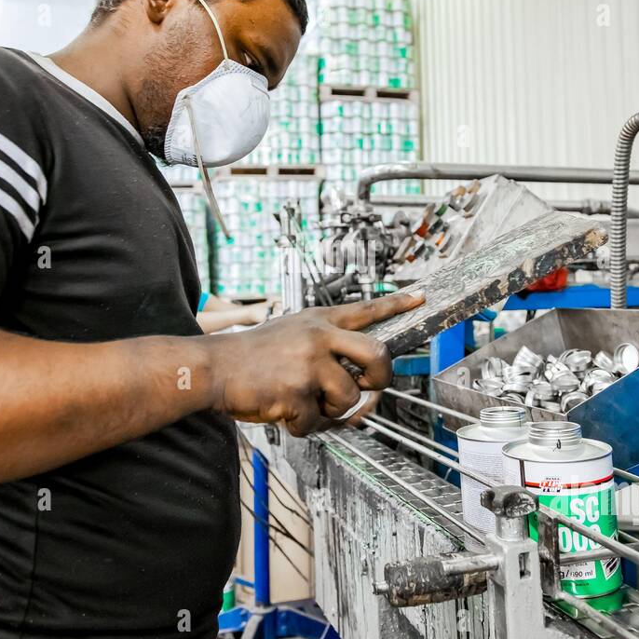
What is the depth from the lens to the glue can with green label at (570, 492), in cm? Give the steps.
Edges: (573, 423), (591, 606)
Real span across the line of sight ≈ 25.2 cm
Span in pixels = √((591 - 573)² + (606 - 423)²) = 184 px
Focal length ≈ 690 px
Depth = focal length · real span / span in pixels = 690 · 25.2 / 184 = 94.5 cm
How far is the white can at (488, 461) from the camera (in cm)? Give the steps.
Edges: (512, 406), (470, 526)
Real span across the line of sight ≈ 20.4 cm
Span in pixels = √((512 - 470)² + (526 - 406)²) = 127 px
Depth = focal length · real span / span in pixels = 690 · 20.4 / 127 = 110.8 cm
